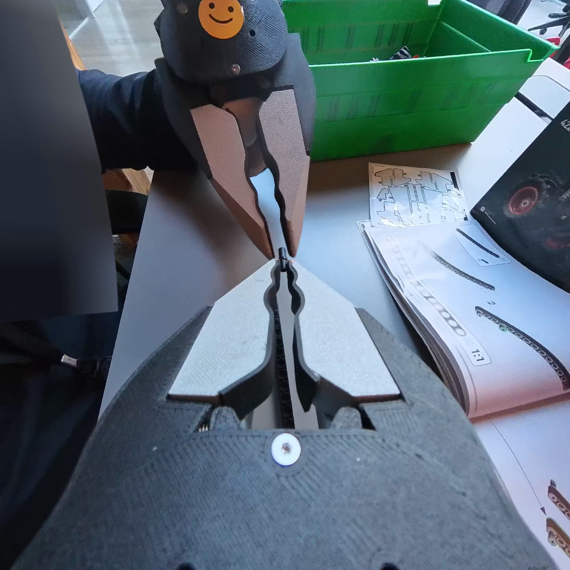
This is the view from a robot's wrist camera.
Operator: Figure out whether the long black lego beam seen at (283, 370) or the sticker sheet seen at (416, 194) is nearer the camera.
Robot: The long black lego beam
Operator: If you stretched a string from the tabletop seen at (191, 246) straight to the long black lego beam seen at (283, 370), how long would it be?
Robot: Approximately 15.2 centimeters
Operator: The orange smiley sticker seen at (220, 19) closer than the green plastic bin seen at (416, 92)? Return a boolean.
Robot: True
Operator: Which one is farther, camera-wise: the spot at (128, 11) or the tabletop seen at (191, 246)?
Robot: The spot at (128, 11)
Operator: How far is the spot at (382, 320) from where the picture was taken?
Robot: Approximately 20.5 centimeters
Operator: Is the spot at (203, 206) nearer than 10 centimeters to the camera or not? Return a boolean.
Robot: False
